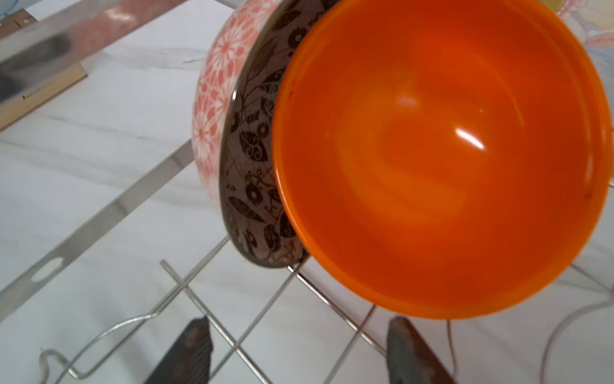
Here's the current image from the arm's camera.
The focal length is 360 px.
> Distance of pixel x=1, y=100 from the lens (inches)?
The depth at pixel x=1, y=100 is 4.0 in.
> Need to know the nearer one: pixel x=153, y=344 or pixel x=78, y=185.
Depth-wise, of pixel x=153, y=344 and pixel x=78, y=185, the nearer is pixel x=153, y=344.
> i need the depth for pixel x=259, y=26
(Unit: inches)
From the viewpoint of this photo, pixel x=259, y=26 is 3.6 in away.
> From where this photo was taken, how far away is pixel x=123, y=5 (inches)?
From the lens, pixel x=123, y=5 is about 4.5 in away.
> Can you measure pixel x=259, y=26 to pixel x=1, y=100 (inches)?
As the crow flies, pixel x=259, y=26 to pixel x=1, y=100 is 3.2 in.
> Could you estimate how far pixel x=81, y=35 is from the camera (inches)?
Pixel x=81, y=35 appears at a camera distance of 4.3 in.
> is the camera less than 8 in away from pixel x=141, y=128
No
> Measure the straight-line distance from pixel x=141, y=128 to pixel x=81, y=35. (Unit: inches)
Taking depth into account, pixel x=141, y=128 and pixel x=81, y=35 are 7.4 in apart.
